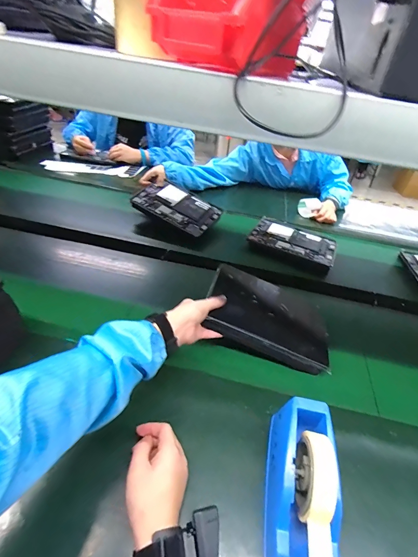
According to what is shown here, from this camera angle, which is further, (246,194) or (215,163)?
(246,194)

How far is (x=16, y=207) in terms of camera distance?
1.145 m

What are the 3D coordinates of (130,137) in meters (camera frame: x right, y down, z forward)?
(-0.397, -0.728, 1.474)

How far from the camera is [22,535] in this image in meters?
0.395

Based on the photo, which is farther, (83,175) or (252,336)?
(83,175)

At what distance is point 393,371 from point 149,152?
3.949 feet

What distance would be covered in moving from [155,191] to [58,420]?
75.3 cm

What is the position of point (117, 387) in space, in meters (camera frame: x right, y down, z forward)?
(-0.107, 0.129, 0.363)

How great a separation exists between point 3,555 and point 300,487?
361 millimetres

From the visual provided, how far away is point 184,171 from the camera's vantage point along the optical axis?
40.76 inches

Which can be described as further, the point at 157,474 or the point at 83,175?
the point at 83,175

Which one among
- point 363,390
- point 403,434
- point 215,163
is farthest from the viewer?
point 215,163

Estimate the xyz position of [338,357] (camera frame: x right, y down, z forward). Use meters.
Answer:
(0.258, 0.153, 0.565)

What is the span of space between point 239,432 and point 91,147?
1310mm

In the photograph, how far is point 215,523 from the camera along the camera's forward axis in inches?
14.10

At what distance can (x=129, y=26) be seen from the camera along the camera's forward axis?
11.72 inches

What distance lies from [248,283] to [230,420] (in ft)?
0.854

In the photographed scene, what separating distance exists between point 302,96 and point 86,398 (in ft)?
1.230

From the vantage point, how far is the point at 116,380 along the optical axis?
14.18 inches

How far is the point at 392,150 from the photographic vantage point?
24.0 centimetres

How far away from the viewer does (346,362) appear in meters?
0.560

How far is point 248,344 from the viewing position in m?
0.541

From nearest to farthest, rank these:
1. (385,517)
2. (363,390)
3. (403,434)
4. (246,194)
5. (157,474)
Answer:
(157,474), (385,517), (403,434), (363,390), (246,194)
